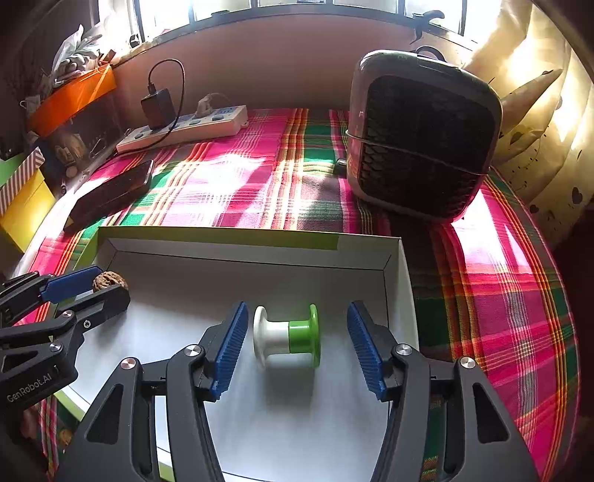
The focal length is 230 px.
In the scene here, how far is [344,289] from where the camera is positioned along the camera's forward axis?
0.473 ft

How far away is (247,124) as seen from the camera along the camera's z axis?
316mm

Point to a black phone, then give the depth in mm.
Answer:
(111, 193), 221 mm

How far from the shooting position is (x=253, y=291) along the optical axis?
14.6 centimetres

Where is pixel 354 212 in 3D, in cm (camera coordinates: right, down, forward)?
(5.0, -3.1, 18.7)

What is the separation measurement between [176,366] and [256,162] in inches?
8.97

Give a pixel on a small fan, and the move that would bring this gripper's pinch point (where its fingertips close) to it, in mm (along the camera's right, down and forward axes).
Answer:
(419, 136), offset (82, -111, -6)

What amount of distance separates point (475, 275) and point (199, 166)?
0.310m

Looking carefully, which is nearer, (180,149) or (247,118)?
(180,149)

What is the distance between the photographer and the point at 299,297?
0.468ft

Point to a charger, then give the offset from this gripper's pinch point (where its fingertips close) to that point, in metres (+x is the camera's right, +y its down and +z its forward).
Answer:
[158, 109], offset (-0.228, -0.268, 0.147)

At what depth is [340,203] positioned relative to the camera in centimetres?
19.6

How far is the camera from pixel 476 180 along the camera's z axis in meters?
0.124

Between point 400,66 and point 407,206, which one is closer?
point 400,66

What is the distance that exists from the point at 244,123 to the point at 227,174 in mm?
142

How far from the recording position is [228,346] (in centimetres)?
8.4

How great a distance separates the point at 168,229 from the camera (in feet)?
0.464

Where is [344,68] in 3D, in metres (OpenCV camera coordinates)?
(0.092, -0.337, 0.321)

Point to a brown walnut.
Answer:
(110,280)

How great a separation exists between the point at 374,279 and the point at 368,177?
3.05 inches

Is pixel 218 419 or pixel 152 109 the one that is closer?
pixel 218 419
